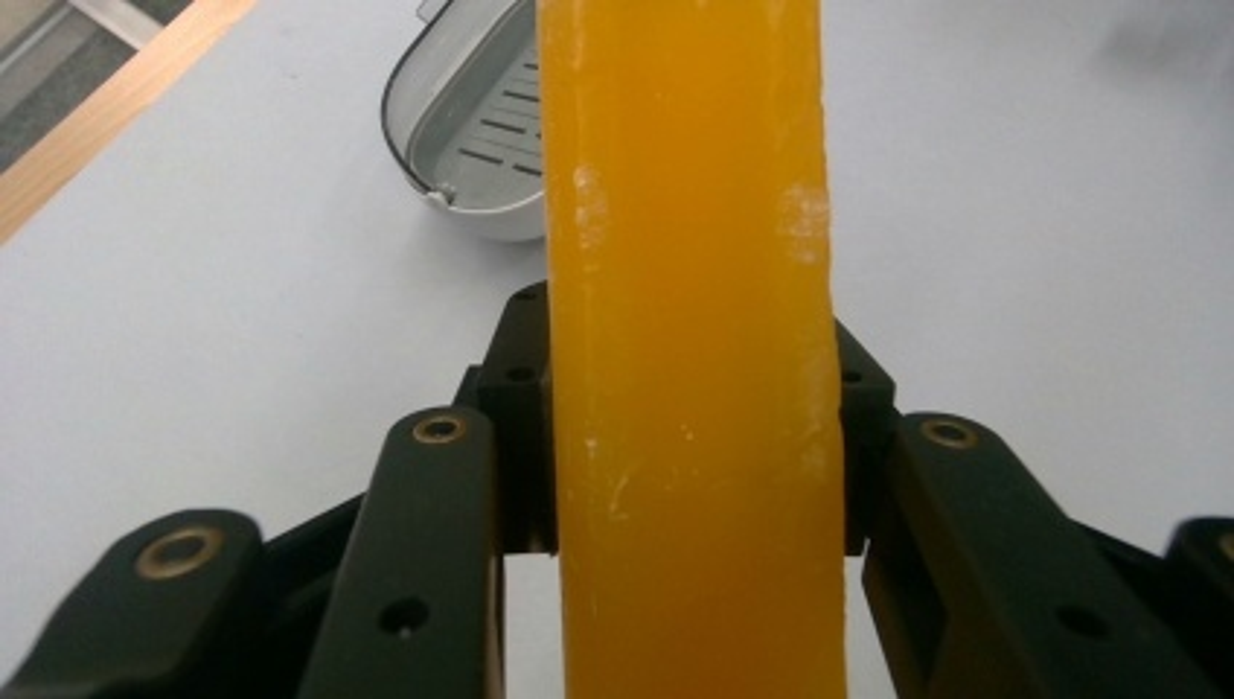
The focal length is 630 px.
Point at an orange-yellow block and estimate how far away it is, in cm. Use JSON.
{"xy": [697, 368], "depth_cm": 7.5}
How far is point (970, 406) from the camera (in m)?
0.233
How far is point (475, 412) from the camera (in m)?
0.081
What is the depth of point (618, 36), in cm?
7.6
